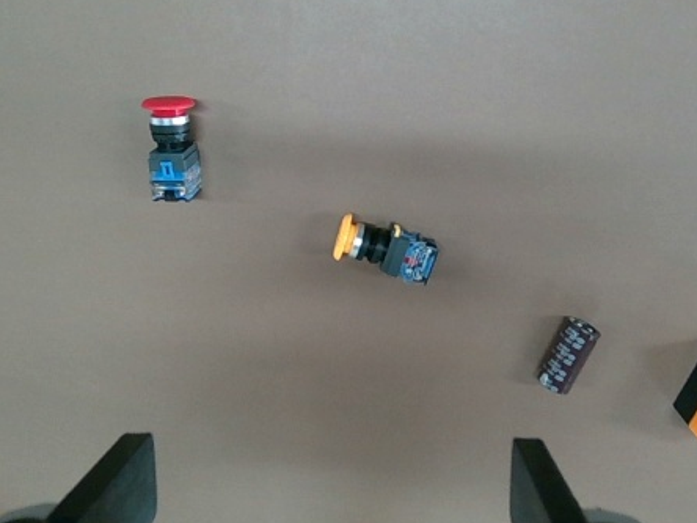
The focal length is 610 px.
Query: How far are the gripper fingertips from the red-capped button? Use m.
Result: 0.36
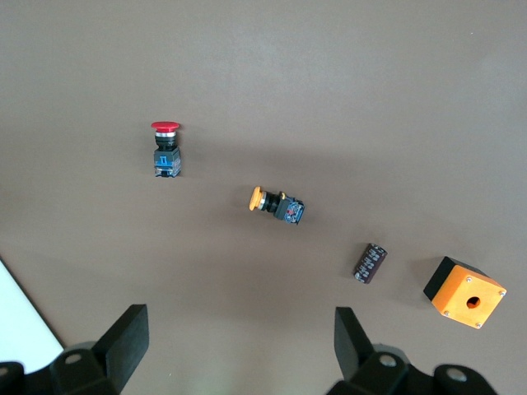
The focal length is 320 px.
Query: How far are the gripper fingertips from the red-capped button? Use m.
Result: 0.35
